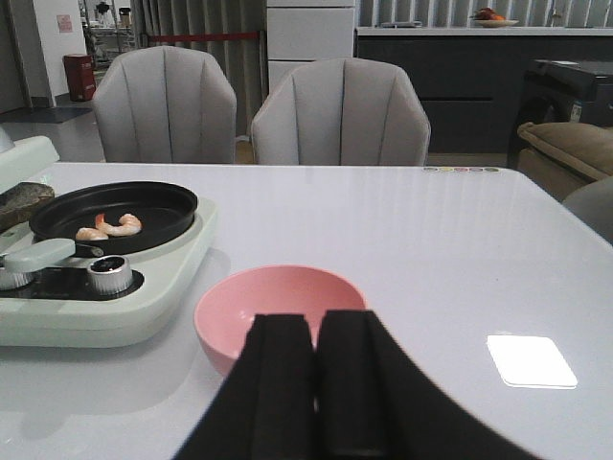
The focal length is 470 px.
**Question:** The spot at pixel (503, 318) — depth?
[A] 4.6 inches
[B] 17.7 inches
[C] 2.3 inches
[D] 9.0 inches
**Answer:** [B]

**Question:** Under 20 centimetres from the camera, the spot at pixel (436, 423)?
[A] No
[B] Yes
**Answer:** [B]

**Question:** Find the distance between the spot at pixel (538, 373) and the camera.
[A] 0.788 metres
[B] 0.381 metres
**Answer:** [B]

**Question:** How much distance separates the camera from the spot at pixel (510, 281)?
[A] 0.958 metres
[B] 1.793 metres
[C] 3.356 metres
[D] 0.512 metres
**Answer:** [D]

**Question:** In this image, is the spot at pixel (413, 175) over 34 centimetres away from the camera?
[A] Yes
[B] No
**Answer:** [A]

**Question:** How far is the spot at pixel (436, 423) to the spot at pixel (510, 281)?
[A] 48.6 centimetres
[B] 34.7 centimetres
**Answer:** [A]

